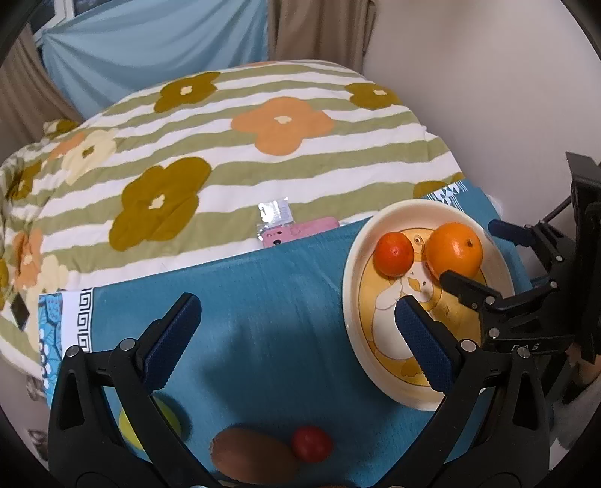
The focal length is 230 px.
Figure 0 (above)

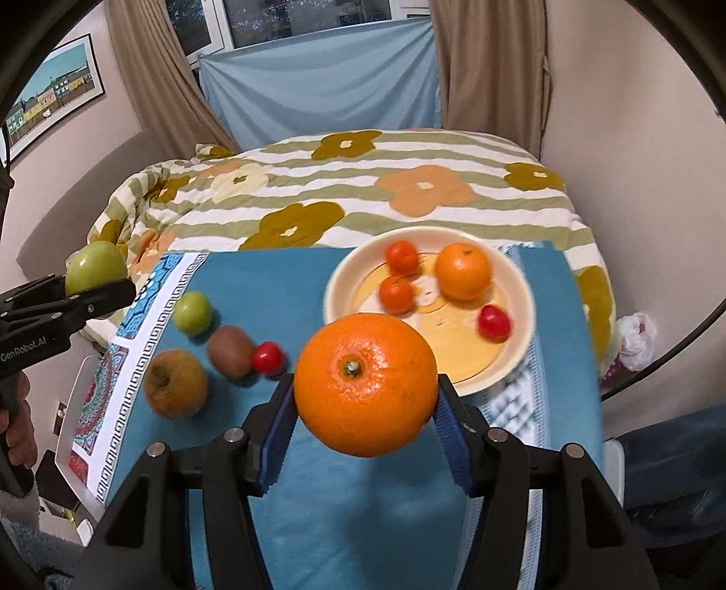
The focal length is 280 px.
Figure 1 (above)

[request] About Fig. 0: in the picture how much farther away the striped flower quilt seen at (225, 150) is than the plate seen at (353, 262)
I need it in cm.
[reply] 36.5 centimetres.
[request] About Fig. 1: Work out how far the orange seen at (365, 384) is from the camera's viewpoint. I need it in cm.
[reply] Somewhere near 8.7 centimetres.
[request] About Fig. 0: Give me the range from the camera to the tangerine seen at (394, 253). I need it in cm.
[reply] Roughly 17.6 centimetres.
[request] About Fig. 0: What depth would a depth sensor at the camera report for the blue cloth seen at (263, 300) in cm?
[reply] Close to 19.0 centimetres.
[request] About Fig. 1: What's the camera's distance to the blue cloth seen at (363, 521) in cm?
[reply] Its depth is about 17.2 centimetres.
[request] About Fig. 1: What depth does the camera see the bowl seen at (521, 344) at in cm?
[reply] 20.8 centimetres.
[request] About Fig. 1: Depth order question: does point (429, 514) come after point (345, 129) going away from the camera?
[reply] No.
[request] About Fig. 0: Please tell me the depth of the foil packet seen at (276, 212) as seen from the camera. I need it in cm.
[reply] The depth is 45.7 centimetres.
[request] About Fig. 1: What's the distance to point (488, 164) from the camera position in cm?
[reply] The depth is 79.3 centimetres.
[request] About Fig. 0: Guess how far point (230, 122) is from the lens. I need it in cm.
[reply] About 59.8 centimetres.
